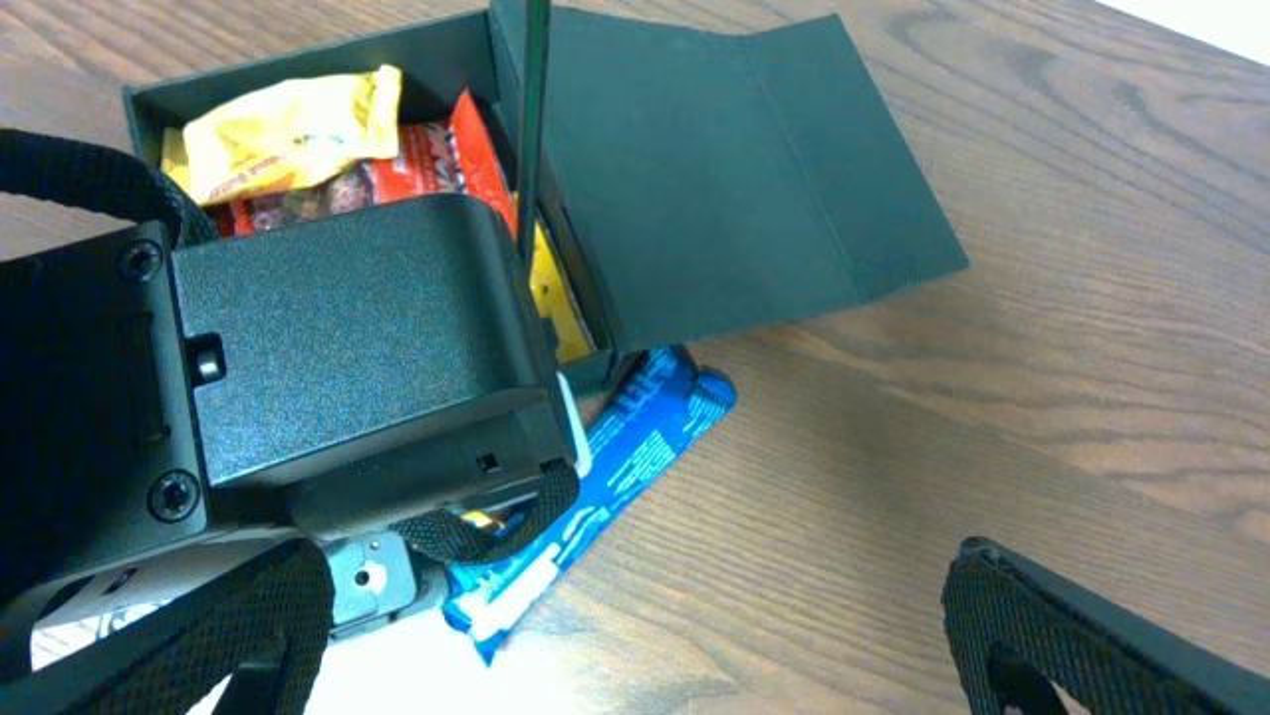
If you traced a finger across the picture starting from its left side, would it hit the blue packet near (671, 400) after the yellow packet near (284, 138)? yes
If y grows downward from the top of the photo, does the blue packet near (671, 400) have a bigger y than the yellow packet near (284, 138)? yes
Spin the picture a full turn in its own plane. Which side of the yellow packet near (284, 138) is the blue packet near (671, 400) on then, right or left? right
